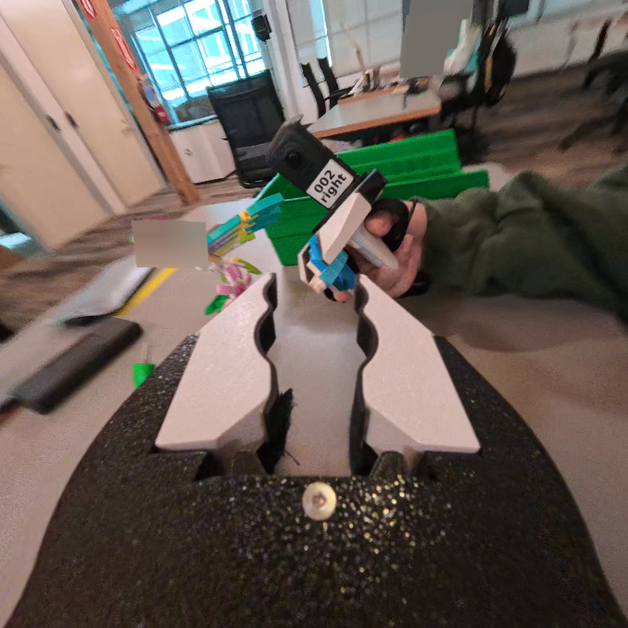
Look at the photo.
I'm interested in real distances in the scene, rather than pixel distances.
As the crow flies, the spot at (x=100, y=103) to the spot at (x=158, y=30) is 192.1 cm.
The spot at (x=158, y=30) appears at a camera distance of 448.2 cm.
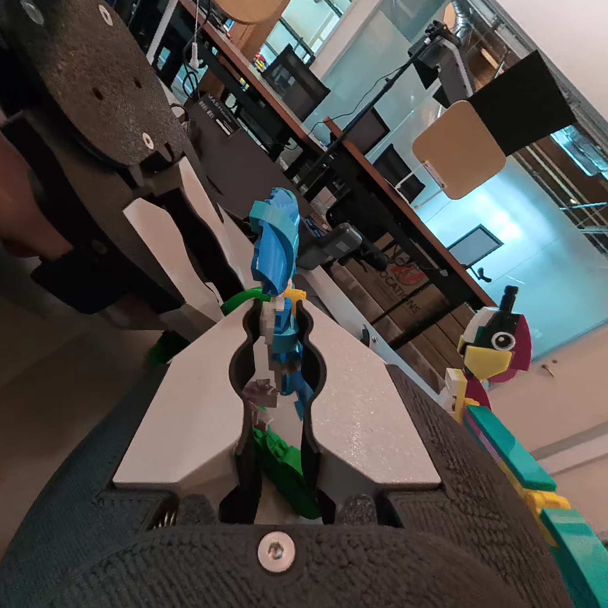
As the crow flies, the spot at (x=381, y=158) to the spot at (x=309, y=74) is 73.3 cm.
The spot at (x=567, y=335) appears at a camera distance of 349.2 cm.
